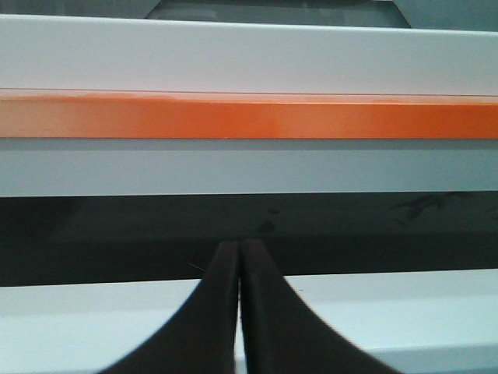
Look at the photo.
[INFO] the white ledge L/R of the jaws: left
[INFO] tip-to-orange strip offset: right: 0.6 centimetres, up: 2.3 centimetres, forward: 9.6 centimetres
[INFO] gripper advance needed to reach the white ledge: 7.9 centimetres
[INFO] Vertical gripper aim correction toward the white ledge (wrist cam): down
